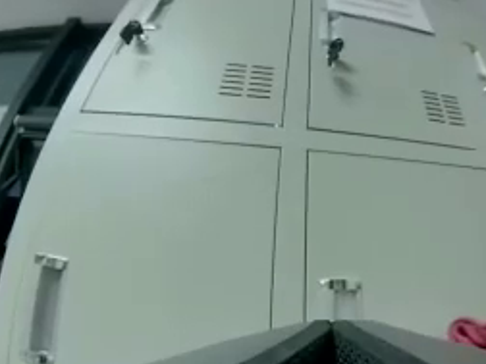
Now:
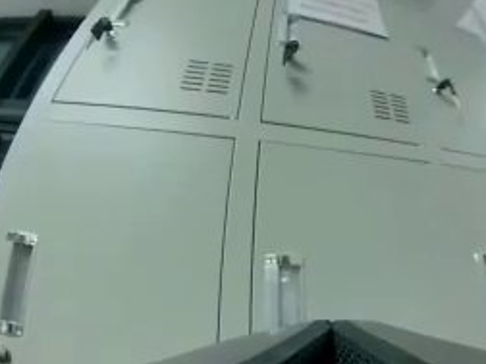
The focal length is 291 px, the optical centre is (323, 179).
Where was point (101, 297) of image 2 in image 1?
[140, 327]
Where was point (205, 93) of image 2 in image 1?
[246, 98]
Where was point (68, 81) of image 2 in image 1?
[97, 89]
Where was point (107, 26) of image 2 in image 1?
[136, 29]
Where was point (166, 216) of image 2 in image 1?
[210, 237]
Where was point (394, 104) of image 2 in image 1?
[446, 106]
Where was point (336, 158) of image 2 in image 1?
[391, 168]
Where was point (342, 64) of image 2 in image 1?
[389, 63]
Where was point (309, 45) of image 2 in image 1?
[353, 43]
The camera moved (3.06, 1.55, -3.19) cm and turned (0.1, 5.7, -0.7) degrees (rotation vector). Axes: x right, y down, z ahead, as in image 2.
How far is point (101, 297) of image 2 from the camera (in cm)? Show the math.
In image 1: (140, 327)
Lens distortion: too large to triangulate
Depth by eye: about 23.4 cm
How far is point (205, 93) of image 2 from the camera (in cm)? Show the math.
In image 1: (246, 98)
Lens distortion: too large to triangulate
Depth by eye: about 37.6 cm
